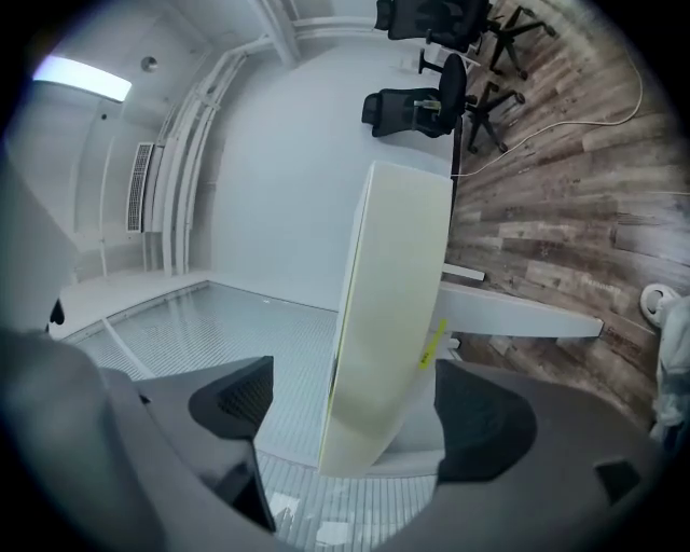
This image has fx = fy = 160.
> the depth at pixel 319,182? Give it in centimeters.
136.2
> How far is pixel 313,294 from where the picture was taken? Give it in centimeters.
148.0
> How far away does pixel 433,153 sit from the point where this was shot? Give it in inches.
49.8
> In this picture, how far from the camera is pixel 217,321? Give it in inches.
35.9
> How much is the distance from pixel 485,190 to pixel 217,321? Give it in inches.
85.5
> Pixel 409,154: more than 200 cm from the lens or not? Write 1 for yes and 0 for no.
0
